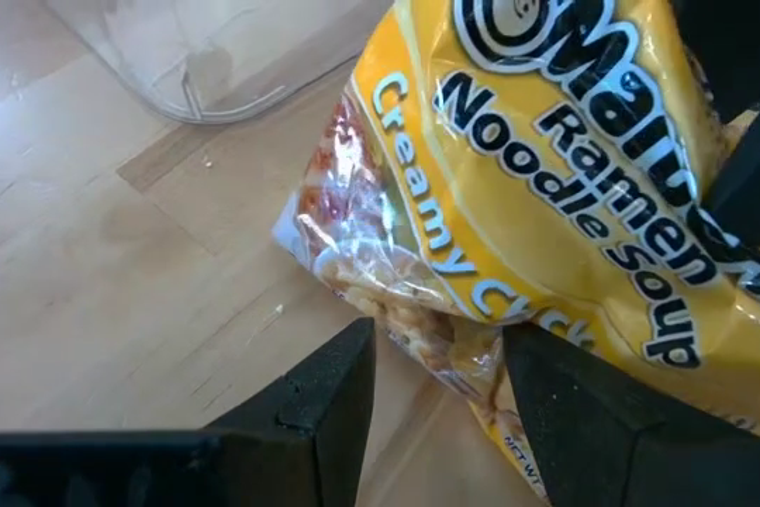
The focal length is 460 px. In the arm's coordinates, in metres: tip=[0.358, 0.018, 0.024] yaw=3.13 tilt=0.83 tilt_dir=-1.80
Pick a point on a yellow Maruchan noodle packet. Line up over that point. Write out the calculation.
Yellow Maruchan noodle packet: pixel (525, 145)
Spot straight below the gripper: (444, 337)
Offset right in the picture ≈ 0.002 m
Offset up in the picture ≈ 0.022 m
Picture right, in the arm's axes = (cos(yaw), sin(yaw)) = (cos(3.13), sin(3.13)) = (-1.000, 0.012)
Picture up, in the arm's axes = (-sin(yaw), cos(yaw)) = (-0.012, -1.000)
Move = offset right × picture right + offset up × picture up = 0.002 × (-1.000, 0.012) + 0.022 × (-0.012, -1.000) = (-0.002, -0.022) m
Target = tip + move = (0.358, 0.018) + (-0.002, -0.022) = (0.356, -0.004) m
Distance to move = √((-0.002)² + (-0.022)²) = 0.022 m
Already lined up (within 0.02 m)? 0.022 ≥ 0.02, so no
